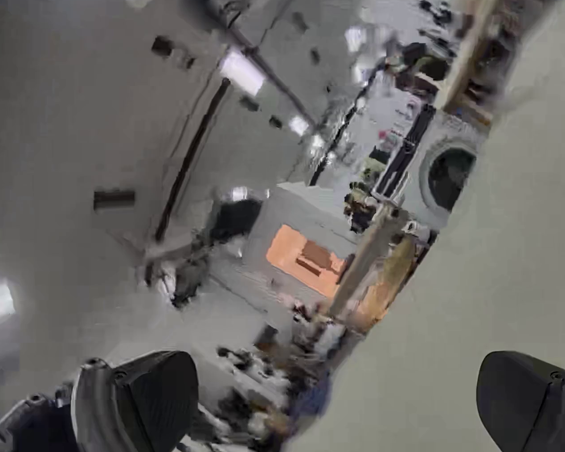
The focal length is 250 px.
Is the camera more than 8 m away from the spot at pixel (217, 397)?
No
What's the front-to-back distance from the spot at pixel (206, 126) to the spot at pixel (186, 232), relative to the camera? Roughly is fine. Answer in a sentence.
The depth of the spot at pixel (186, 232) exceeds that of the spot at pixel (206, 126) by 2.4 m.
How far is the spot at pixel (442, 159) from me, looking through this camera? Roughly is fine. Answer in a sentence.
The camera's distance to the spot at pixel (442, 159) comes out to 1.1 m.
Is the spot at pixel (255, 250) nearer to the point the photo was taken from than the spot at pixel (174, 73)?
No
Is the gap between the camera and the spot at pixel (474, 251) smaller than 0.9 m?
Yes
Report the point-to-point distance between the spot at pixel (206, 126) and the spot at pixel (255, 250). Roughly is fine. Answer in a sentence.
The vector from the spot at pixel (206, 126) to the spot at pixel (255, 250) has a length of 3.8 m.
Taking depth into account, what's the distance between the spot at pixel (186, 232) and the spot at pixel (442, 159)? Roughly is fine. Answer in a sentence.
The spot at pixel (186, 232) and the spot at pixel (442, 159) are 6.2 m apart.
